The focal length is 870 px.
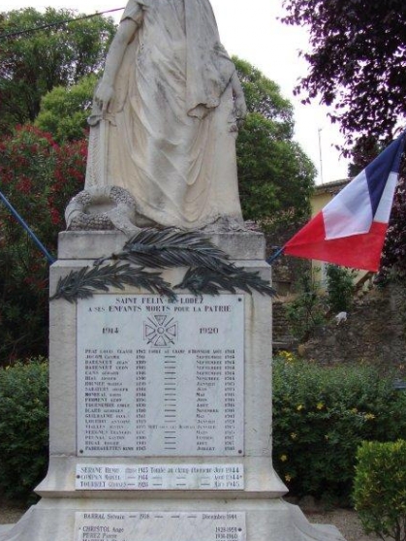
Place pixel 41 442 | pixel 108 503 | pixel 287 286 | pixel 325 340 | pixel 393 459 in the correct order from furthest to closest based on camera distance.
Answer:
pixel 287 286, pixel 325 340, pixel 41 442, pixel 393 459, pixel 108 503

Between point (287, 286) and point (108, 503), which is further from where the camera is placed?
point (287, 286)

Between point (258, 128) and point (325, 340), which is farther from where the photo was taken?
point (258, 128)

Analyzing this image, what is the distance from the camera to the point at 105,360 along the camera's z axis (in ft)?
17.4

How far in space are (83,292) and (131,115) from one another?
1.31m

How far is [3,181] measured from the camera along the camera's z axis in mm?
12843

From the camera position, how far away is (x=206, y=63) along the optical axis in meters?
5.82

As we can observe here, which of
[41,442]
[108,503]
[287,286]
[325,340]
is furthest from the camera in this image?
[287,286]

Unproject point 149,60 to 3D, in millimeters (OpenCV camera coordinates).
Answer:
(-352, -1379, 5802)

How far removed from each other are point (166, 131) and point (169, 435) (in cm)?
196

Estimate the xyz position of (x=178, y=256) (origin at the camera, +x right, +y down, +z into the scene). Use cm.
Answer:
(-15, -9, 534)

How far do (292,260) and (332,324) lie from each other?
7.02 metres

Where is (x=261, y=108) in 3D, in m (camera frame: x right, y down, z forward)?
(1.92, -5.36, 29.11)

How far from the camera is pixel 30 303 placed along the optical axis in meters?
12.6

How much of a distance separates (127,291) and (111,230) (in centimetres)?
40

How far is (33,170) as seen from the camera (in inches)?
518

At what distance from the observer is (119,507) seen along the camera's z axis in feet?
16.9

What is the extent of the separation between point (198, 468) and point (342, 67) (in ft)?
18.4

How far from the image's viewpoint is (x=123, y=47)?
5.92m

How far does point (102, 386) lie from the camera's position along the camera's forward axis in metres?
5.29

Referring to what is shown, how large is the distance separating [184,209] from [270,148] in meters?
22.3

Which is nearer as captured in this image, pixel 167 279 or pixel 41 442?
pixel 167 279

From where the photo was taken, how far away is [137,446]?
17.1 ft
